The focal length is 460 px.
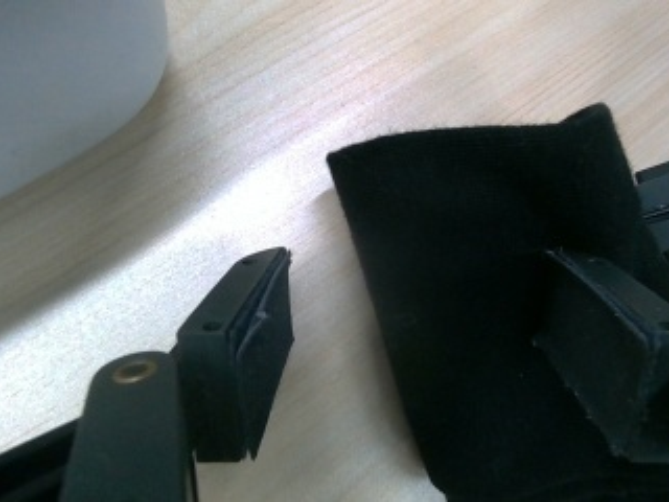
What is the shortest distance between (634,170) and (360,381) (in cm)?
11.9

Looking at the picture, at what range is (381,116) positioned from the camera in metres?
0.134

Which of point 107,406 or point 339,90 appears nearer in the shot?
point 107,406

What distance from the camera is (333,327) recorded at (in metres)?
0.120

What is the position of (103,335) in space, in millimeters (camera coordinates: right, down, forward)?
(-53, 20, 110)

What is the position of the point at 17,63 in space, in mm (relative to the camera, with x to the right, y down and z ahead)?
(-48, -29, 73)

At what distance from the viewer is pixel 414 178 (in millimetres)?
101

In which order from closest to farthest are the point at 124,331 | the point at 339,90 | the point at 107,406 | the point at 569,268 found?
the point at 107,406 < the point at 569,268 < the point at 124,331 < the point at 339,90

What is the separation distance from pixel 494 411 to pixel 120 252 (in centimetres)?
9.5

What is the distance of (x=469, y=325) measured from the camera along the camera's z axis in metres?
0.099

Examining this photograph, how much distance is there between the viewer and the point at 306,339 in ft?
0.389

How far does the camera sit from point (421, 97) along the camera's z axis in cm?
13.7

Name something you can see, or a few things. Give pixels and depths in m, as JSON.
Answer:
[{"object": "cloth", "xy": [475, 260], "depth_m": 0.106}]

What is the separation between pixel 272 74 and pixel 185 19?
1.06 inches

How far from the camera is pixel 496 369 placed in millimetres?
98

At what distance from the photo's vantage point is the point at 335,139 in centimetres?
13.0

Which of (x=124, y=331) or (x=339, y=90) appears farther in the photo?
(x=339, y=90)

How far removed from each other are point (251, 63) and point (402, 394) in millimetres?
97
